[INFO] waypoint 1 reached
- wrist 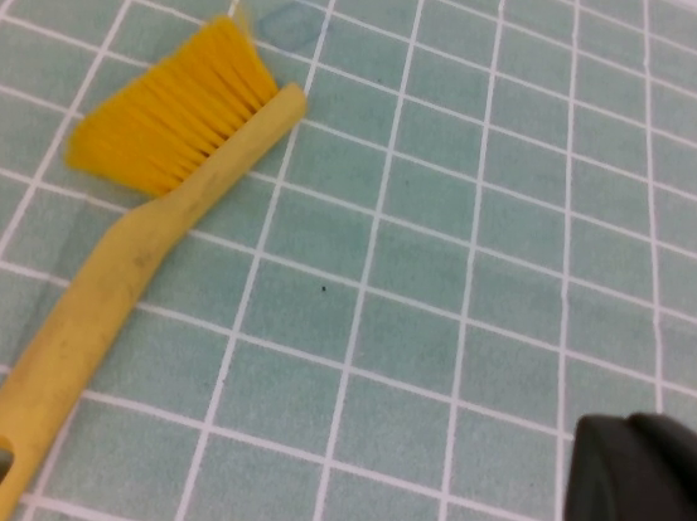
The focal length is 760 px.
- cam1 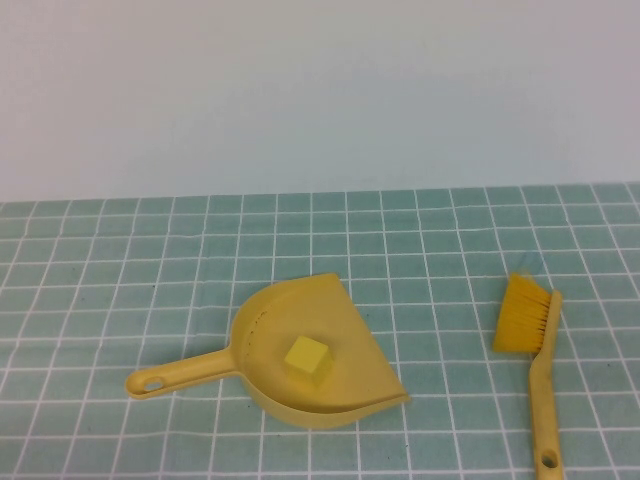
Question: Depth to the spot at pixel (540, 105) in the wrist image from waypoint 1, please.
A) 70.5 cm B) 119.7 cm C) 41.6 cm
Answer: C

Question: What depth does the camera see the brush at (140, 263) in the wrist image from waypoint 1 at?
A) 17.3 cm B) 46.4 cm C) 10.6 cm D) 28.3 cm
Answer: D

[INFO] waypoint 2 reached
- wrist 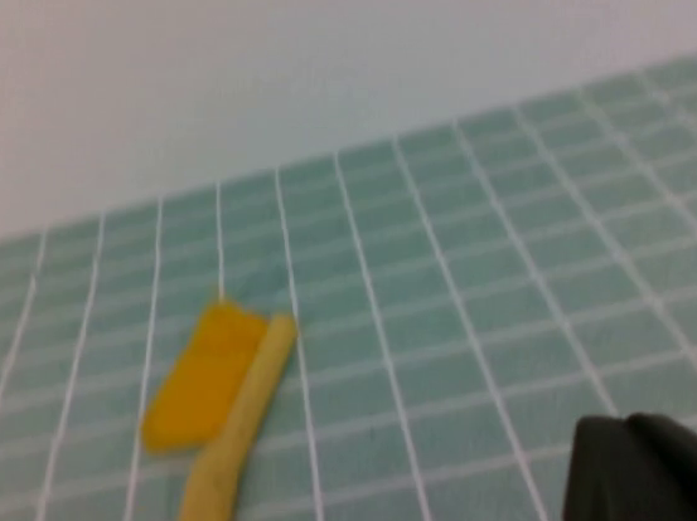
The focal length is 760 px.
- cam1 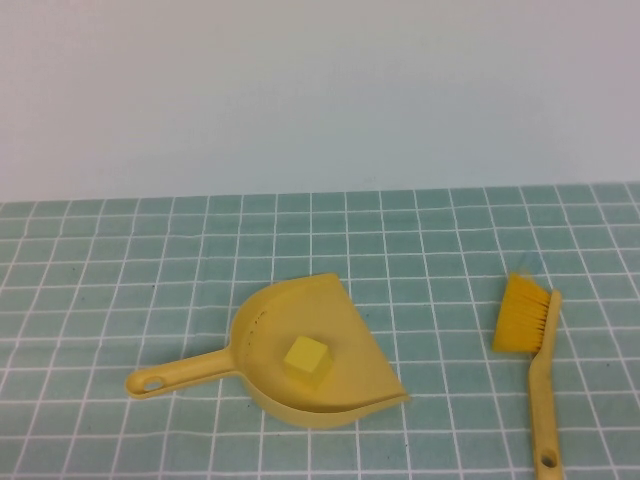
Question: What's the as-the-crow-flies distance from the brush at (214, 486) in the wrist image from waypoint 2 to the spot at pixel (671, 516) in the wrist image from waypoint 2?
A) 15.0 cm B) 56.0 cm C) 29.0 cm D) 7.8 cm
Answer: C

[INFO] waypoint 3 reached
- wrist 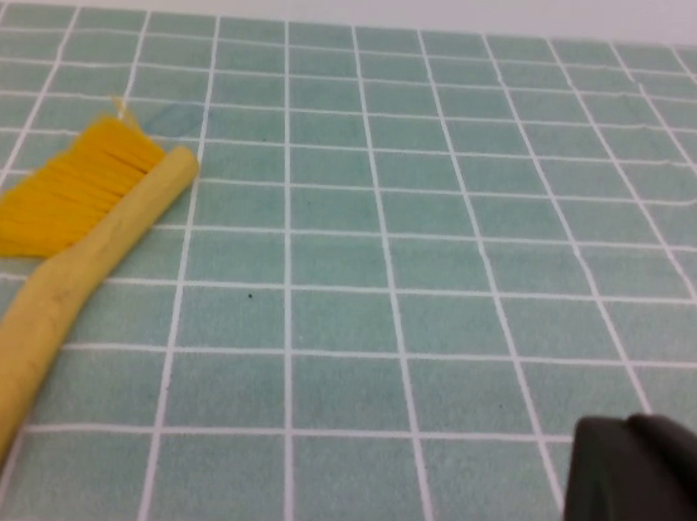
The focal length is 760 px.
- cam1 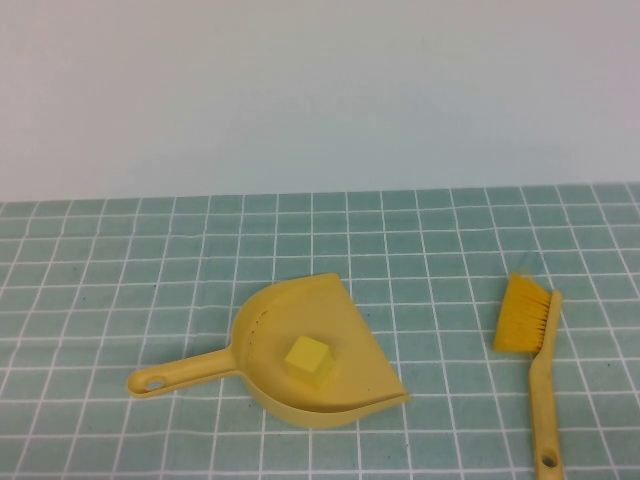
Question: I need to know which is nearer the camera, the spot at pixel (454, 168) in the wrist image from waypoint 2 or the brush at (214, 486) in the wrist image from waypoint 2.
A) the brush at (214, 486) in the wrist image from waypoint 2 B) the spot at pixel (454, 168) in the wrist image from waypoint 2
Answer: A

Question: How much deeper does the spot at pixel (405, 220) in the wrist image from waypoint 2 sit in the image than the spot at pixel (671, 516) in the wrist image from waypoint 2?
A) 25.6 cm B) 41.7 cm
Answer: B

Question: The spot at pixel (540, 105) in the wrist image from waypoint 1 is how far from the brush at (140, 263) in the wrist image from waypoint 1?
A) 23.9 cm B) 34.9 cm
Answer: A

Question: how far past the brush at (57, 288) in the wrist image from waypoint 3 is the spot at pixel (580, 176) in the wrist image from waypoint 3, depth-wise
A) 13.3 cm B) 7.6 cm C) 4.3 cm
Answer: A

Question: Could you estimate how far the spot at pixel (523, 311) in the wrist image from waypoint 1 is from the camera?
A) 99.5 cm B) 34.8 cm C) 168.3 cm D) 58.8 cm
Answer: B

